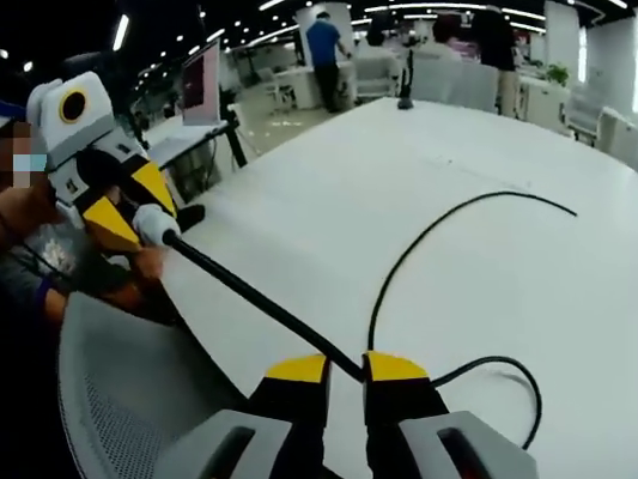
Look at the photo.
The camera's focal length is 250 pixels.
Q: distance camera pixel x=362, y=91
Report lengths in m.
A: Pixel x=362, y=91 sits about 2.573m away.
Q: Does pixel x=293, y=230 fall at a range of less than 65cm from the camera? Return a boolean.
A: True
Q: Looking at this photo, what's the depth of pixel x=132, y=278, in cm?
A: The depth is 42.5cm.
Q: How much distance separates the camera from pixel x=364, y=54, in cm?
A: 222.7cm from the camera.
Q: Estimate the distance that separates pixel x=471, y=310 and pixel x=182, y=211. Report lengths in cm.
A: Roughly 59.7cm in a straight line.
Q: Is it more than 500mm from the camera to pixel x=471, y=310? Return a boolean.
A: False
